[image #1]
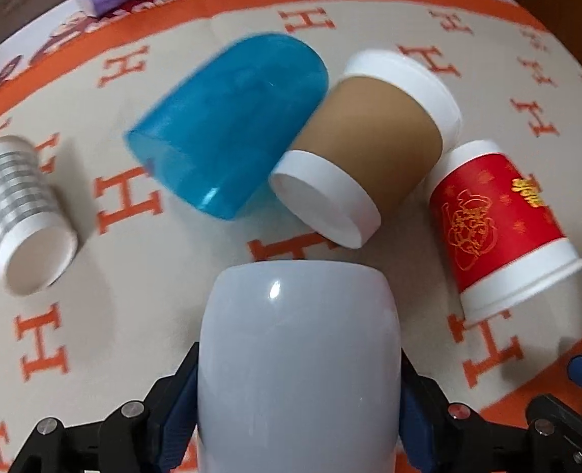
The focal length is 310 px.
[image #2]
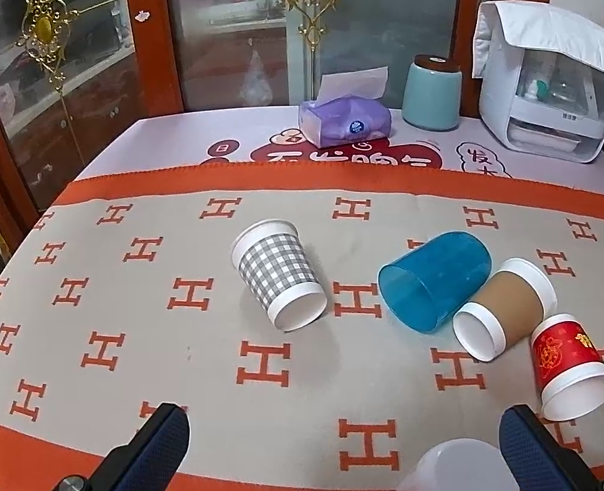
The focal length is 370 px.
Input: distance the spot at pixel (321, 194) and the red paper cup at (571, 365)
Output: Around 36.3 cm.
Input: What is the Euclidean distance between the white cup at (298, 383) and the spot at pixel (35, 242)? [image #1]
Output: That's roughly 14.9 cm.
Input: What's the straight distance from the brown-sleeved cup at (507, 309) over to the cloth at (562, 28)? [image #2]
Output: Estimated: 52.8 cm.
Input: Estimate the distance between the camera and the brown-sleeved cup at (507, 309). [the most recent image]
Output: The brown-sleeved cup at (507, 309) sits about 27.2 cm away.
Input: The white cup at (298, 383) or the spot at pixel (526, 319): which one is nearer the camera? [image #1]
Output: The nearer one is the white cup at (298, 383).
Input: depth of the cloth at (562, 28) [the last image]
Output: About 42.9 cm.
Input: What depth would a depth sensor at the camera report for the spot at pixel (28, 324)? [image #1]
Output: Around 14.4 cm.
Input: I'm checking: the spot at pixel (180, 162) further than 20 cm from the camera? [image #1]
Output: No
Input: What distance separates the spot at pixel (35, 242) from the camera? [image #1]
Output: 12.3 cm.
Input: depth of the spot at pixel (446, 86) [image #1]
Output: I'd estimate 21.4 cm.
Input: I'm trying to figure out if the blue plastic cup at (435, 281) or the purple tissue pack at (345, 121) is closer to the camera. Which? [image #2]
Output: The blue plastic cup is nearer the lens.
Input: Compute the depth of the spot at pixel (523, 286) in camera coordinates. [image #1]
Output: Looks like 9.6 cm.
